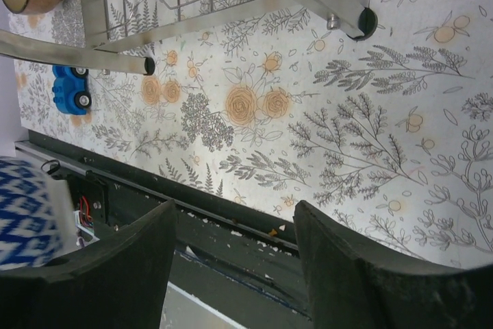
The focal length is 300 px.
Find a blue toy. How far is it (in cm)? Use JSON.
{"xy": [72, 96], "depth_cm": 45.7}
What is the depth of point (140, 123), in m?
0.416
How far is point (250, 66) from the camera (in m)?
0.297
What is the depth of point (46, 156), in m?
0.620
